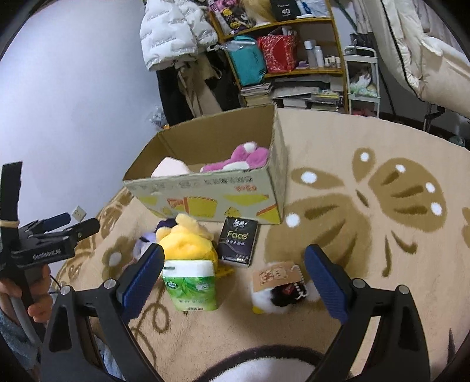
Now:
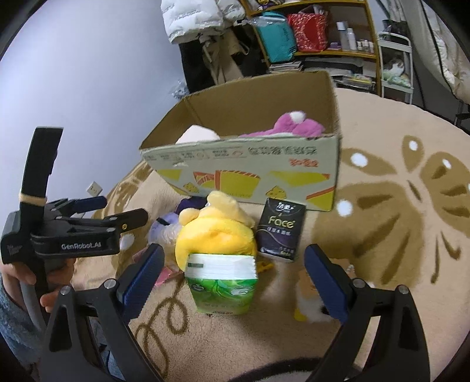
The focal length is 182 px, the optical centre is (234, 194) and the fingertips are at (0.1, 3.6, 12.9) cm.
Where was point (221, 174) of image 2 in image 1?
[188, 200]
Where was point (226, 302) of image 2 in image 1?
[195, 297]
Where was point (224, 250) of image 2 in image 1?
[190, 257]
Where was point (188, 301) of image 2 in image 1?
[168, 304]
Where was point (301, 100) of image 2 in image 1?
[254, 131]
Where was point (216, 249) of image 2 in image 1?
[184, 256]
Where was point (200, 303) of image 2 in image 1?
[176, 299]
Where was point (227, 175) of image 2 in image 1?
[192, 200]
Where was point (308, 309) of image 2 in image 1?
[264, 303]
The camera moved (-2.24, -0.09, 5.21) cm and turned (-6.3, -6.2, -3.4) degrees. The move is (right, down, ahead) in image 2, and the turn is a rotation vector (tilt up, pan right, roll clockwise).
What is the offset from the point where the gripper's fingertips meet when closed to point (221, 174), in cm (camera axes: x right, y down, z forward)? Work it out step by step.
In image 1: (188, 200)
Lens distortion: too large to triangulate
Depth by eye ~ 19.7 cm
Right of the camera = (x - centre x) * depth / focal length = (221 - 234) * 19.7 / 182 = -1.4 cm
Down from the camera = (y - centre y) * depth / focal length = (174 - 194) * 19.7 / 182 = -2.2 cm
Offset = (right, down, depth) - fingertips = (-1.4, -2.2, 19.7) - (0.1, 3.6, 12.9) = (-1.5, -5.8, 6.8) cm
Is that point where the fingertips would close? no
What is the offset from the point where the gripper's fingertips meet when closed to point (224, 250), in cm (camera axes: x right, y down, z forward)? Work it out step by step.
In image 1: (190, 257)
Lens distortion: too large to triangulate
Depth by eye ~ 14.2 cm
Right of the camera = (x - centre x) * depth / focal length = (224 - 234) * 14.2 / 182 = -0.8 cm
Down from the camera = (y - centre y) * depth / focal length = (250 - 194) * 14.2 / 182 = 4.4 cm
Offset = (right, down, depth) - fingertips = (-0.8, 4.4, 14.2) - (0.1, 3.6, 12.9) = (-0.9, 0.8, 1.3) cm
Is that point where the fingertips would close? maybe
